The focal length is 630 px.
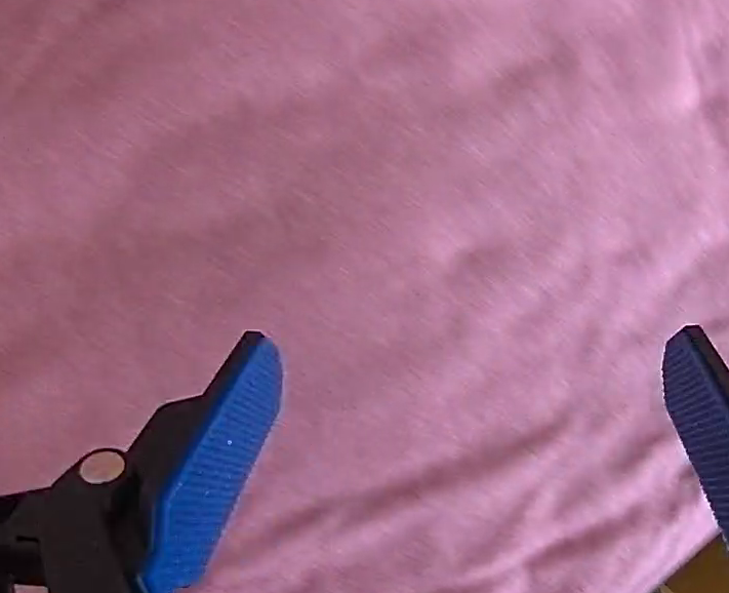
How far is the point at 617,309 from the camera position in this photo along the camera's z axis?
0.273 m

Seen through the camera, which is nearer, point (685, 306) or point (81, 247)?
point (81, 247)

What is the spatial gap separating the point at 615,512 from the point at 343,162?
0.654 feet

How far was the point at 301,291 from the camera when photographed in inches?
10.03

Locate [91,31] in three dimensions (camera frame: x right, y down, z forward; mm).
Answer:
(-124, -108, 241)

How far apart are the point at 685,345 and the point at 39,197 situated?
9.58 inches

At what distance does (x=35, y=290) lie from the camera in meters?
0.240

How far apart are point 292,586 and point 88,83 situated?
0.743ft

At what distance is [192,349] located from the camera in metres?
0.249

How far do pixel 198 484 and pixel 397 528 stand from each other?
0.187m

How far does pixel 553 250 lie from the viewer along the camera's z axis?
26.9 cm

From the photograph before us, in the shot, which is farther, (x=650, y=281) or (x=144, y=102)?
(x=650, y=281)

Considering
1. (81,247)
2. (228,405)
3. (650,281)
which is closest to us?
(228,405)

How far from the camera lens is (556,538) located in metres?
0.261

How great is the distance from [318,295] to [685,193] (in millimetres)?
185

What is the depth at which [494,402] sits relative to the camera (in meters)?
0.263

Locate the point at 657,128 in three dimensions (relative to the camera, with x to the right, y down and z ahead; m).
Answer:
(0.144, -0.080, 0.279)

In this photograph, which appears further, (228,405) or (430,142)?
(430,142)

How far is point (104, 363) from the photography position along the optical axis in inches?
9.61

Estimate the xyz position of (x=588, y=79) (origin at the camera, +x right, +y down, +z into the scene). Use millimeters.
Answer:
(106, -102, 274)

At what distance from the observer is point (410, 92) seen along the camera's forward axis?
0.859 ft

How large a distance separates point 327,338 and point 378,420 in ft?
0.129

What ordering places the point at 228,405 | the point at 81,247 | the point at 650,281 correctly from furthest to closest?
the point at 650,281 > the point at 81,247 > the point at 228,405
